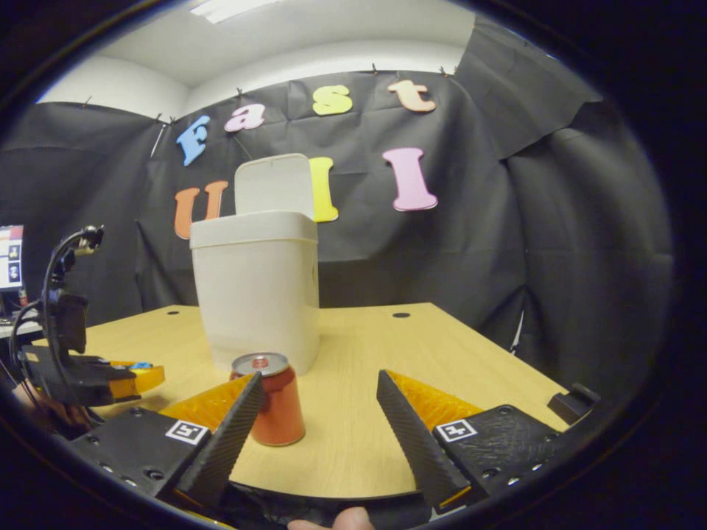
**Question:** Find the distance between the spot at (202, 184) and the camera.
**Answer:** About 91.7 cm

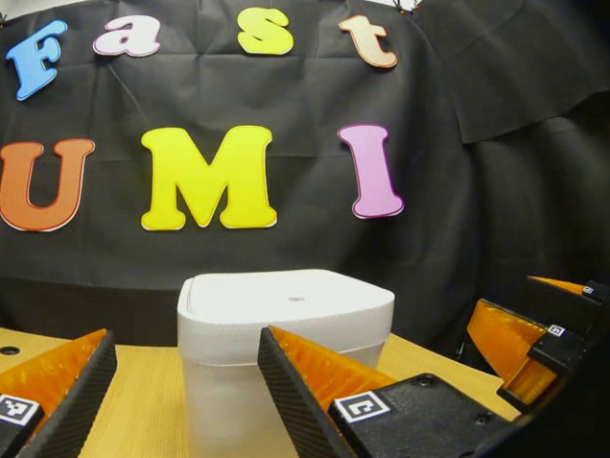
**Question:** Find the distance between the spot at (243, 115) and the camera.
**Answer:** About 74.5 cm

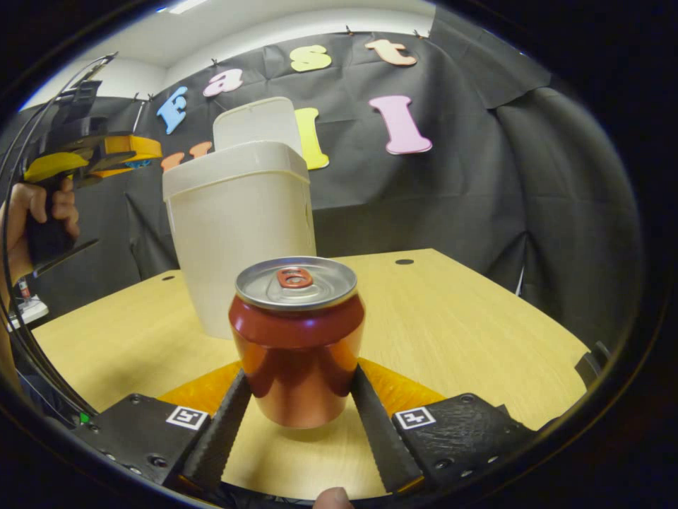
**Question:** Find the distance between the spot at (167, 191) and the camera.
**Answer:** About 24.2 cm

